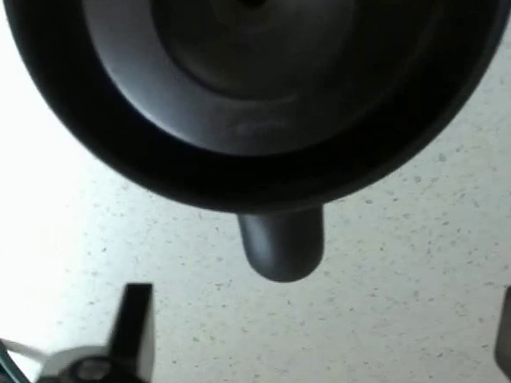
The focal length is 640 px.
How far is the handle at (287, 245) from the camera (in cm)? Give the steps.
True span ~ 2.7 cm
Opposite edges: (244, 250), (323, 242)
Span in the image = sqrt((323 - 244)**2 + (250 - 242)**2) = 79 px
Distance from the camera = focal length * true span / span in the image = 640 * 2.7 / 79 = 21.9 cm
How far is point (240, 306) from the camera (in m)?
0.439
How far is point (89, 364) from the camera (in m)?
0.115
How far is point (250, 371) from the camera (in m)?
0.471
